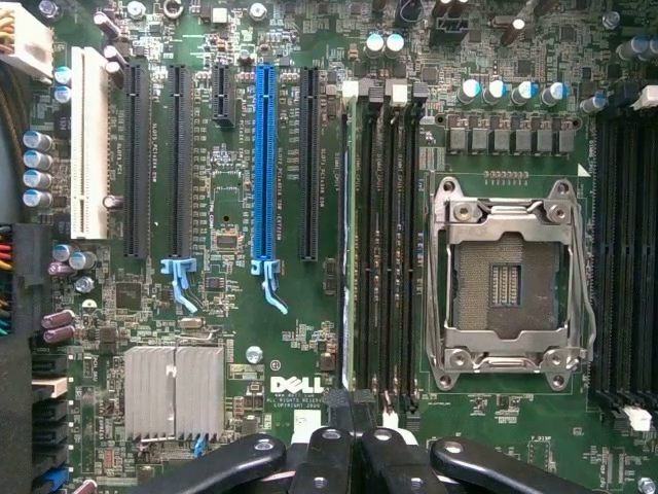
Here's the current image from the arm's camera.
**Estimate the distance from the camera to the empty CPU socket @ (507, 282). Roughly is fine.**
20 centimetres.

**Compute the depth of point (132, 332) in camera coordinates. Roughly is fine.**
20 centimetres.

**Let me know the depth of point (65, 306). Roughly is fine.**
20 centimetres.

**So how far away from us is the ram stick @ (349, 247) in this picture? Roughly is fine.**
18 centimetres.

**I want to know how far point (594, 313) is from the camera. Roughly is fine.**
20 centimetres.

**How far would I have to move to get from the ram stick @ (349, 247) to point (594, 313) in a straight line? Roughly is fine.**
13 centimetres.

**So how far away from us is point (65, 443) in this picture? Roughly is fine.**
20 centimetres.

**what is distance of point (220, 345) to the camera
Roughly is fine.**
20 centimetres.

